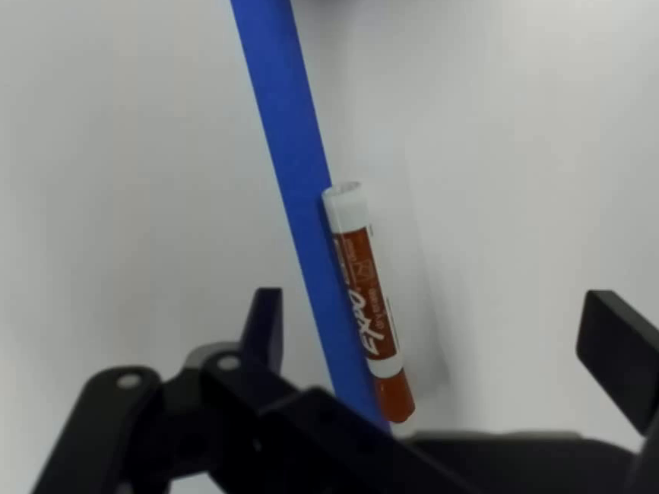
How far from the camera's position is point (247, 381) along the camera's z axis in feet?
0.355

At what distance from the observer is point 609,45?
8.79 inches

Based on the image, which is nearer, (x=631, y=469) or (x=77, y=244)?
(x=631, y=469)

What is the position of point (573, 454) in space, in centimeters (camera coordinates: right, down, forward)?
(4.0, 3.4, 9.2)

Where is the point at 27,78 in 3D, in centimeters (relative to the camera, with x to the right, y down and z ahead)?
(-13.1, -7.3, 24.0)

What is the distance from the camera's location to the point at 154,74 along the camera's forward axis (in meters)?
0.236

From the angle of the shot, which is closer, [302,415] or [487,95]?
[302,415]

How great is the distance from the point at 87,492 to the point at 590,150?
0.746 feet

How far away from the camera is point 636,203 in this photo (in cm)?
24.4

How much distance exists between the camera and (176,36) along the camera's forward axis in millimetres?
230

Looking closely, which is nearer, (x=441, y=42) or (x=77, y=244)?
(x=441, y=42)

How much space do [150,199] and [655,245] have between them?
0.749 ft

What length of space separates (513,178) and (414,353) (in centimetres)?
9.6

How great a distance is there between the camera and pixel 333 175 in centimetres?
24.7

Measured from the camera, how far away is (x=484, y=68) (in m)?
0.229

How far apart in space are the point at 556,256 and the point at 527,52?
9.1cm

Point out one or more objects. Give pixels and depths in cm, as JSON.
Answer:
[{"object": "blue tape", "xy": [293, 138], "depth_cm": 24.3}, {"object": "table", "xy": [61, 160], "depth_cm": 25.2}]

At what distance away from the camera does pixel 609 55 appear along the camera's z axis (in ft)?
0.737
